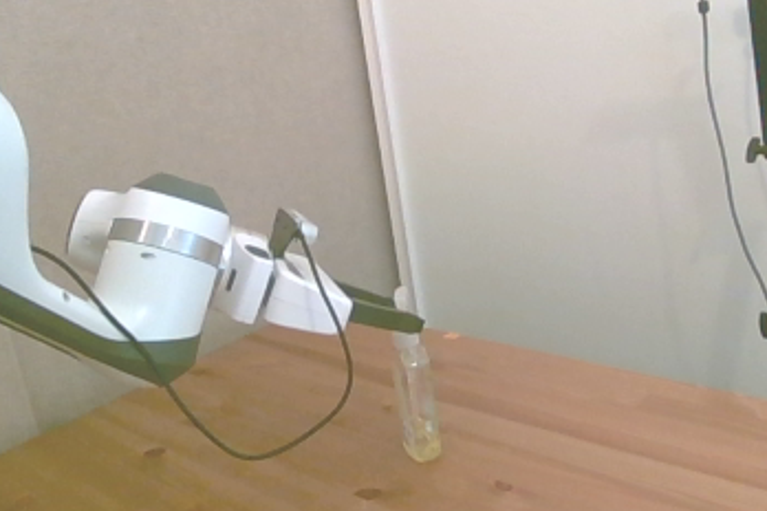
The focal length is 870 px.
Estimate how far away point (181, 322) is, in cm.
72.5
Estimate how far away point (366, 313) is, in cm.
88.3
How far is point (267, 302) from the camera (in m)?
0.81
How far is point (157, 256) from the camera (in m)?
0.72
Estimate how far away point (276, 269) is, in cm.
81.2
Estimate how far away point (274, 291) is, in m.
0.80
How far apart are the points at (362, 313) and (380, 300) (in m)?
0.07
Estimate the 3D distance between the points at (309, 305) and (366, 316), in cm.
9.4
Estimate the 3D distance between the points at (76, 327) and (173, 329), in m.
0.09
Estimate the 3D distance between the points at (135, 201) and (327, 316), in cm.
19.9
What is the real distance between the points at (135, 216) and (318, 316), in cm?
18.7
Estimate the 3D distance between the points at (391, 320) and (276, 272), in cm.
14.6
